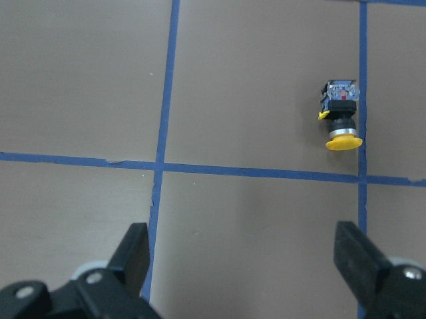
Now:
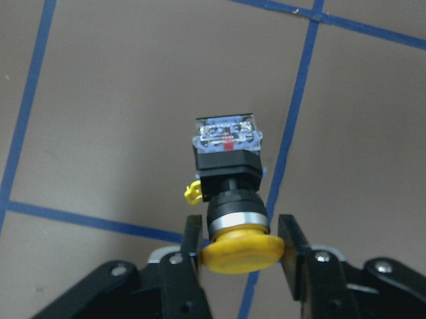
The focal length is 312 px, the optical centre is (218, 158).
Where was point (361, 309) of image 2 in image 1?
on the gripper
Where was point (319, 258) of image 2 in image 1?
on the gripper
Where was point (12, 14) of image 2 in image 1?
[150, 32]
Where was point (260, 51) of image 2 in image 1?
[328, 29]
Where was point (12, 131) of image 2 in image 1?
[160, 111]
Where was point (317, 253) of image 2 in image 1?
on the gripper
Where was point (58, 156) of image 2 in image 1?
[196, 124]
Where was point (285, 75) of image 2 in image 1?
[350, 42]
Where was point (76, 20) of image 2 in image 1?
[194, 29]
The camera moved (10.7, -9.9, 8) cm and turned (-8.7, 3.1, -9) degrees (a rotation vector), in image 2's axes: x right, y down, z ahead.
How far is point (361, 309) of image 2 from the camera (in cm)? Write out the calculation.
Match in image 1: it moves with the camera, so can't triangulate
Estimated depth ~ 9.8 cm
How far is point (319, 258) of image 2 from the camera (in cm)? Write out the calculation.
Match in image 1: it moves with the camera, so can't triangulate
Estimated depth ~ 11.1 cm
